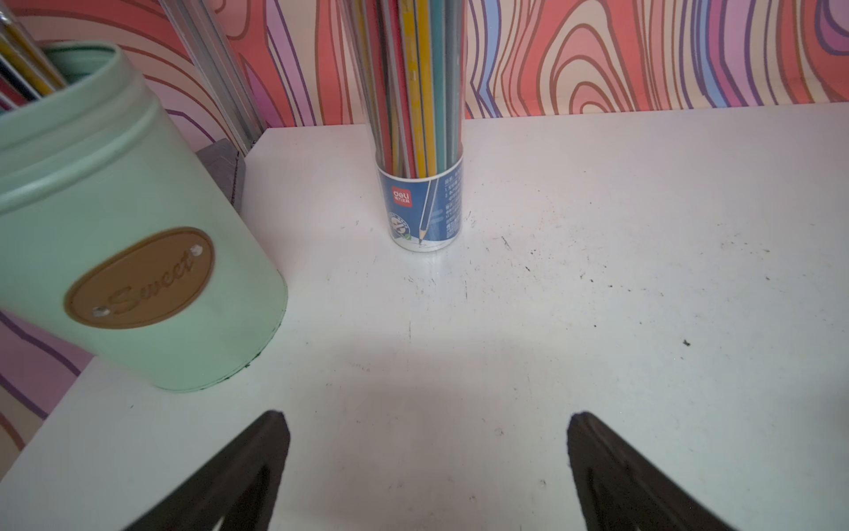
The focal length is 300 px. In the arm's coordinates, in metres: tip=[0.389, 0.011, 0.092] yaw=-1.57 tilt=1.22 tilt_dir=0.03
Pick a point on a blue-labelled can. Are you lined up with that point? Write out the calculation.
Blue-labelled can: pixel (422, 202)
Where the gripper would land if lowered straight down: (436, 477)
Error right in the picture ~ -0.002 m
Error up in the picture ~ 0.142 m
Picture right, in the arm's axes = (cos(yaw), sin(yaw)) = (cos(-1.57), sin(-1.57)) = (0.001, -1.000)
Picture up, in the arm's axes = (-sin(yaw), cos(yaw)) = (1.000, 0.001)
Move = error right * picture right + error up * picture up = -0.002 * (0.001, -1.000) + 0.142 * (1.000, 0.001) = (0.142, 0.002) m
Target = tip + move = (0.389, 0.011) + (0.142, 0.002) = (0.531, 0.013) m
Length of the move = sqrt(0.142**2 + 0.002**2) = 0.142 m
Lined up (within 0.02 m)? 0.142 >= 0.02, so no
